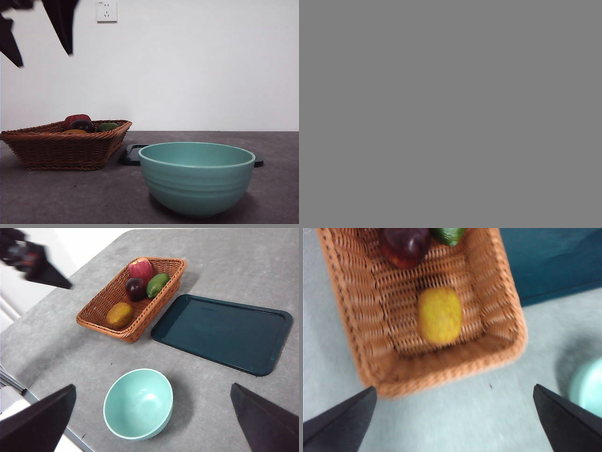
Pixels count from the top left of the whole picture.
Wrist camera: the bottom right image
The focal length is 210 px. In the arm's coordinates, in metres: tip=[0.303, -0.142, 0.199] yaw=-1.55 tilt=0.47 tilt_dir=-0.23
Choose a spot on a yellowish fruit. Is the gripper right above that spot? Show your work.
Yellowish fruit: pixel (439, 315)
Going straight down, the gripper lands at: (444, 376)
Gap right in the picture ≈ -0.005 m
Gap up in the picture ≈ 0.070 m
Picture right, in the arm's axes = (cos(yaw), sin(yaw)) = (cos(-1.55), sin(-1.55)) = (0.021, -1.000)
Picture up, in the arm's axes = (-sin(yaw), cos(yaw)) = (1.000, 0.021)
Move = gap right * picture right + gap up * picture up = -0.005 * (0.021, -1.000) + 0.070 * (1.000, 0.021) = (0.070, 0.006) m
New position = tip + move = (0.303, -0.142) + (0.070, 0.006) = (0.373, -0.136) m
Distance to move = sqrt(0.070^2 + 0.006^2) = 0.070 m
Lined up (within 0.02 m)? 0.070 >= 0.02, so no
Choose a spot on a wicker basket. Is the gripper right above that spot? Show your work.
Wicker basket: pixel (363, 321)
Going straight down, the gripper lands at: (444, 376)
Gap right in the picture ≈ -0.091 m
Gap up in the picture ≈ 0.064 m
Picture right, in the arm's axes = (cos(yaw), sin(yaw)) = (cos(-1.55), sin(-1.55)) = (0.021, -1.000)
Picture up, in the arm's axes = (-sin(yaw), cos(yaw)) = (1.000, 0.021)
Move = gap right * picture right + gap up * picture up = -0.091 * (0.021, -1.000) + 0.064 * (1.000, 0.021) = (0.062, 0.092) m
New position = tip + move = (0.303, -0.142) + (0.062, 0.092) = (0.365, -0.050) m
Distance to move = sqrt(0.062^2 + 0.092^2) = 0.111 m
Lined up (within 0.02 m)? 0.111 >= 0.02, so no
